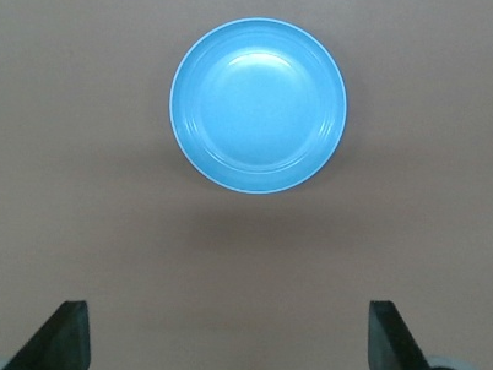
width of the blue plate in scene: 19.7 centimetres.
camera-to-blue plate distance: 54.7 centimetres.
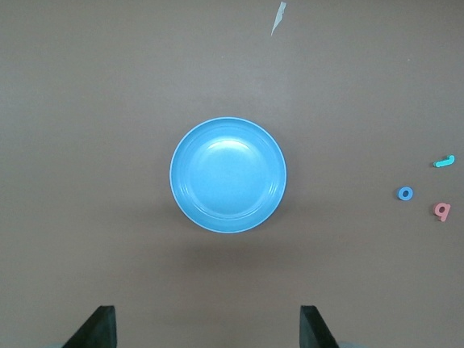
camera-to-blue plate distance: 54.7 centimetres.
